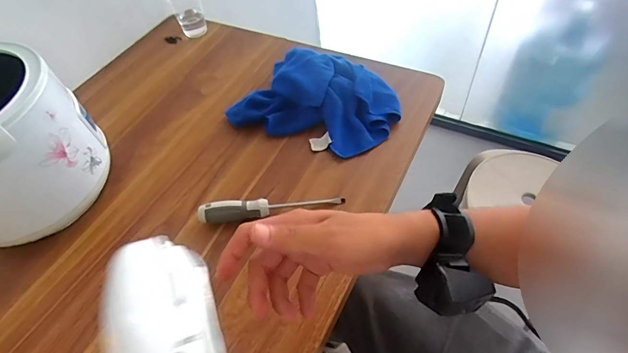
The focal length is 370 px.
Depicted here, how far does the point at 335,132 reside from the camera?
54.9 cm

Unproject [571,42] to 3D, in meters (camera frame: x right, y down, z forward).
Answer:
(0.774, -0.404, 1.122)

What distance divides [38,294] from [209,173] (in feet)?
0.81

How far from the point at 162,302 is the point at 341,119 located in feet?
1.36

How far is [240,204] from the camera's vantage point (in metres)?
0.47

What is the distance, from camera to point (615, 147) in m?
1.29

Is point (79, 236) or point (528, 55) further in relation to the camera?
point (528, 55)

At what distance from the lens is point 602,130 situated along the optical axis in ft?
4.18

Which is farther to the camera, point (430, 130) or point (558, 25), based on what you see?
point (430, 130)

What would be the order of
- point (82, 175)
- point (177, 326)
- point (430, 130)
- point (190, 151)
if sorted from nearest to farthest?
1. point (177, 326)
2. point (82, 175)
3. point (190, 151)
4. point (430, 130)

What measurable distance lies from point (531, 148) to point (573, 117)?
18.2 cm

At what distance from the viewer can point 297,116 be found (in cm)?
56.2

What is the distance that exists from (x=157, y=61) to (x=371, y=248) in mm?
658

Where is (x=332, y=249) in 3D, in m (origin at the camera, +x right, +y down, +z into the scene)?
(0.013, 0.052, 0.264)

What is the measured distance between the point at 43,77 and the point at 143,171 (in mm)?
174

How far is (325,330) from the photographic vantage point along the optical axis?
39.3 cm

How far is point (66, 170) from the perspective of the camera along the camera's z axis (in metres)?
0.45

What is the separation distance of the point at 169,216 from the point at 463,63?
1403 mm

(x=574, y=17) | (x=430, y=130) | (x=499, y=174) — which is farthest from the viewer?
(x=430, y=130)

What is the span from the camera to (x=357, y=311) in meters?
0.60

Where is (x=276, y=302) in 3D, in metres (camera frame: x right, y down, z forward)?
(-0.031, 0.103, 0.305)

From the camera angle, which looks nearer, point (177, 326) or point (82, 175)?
point (177, 326)

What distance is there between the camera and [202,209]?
1.542 feet
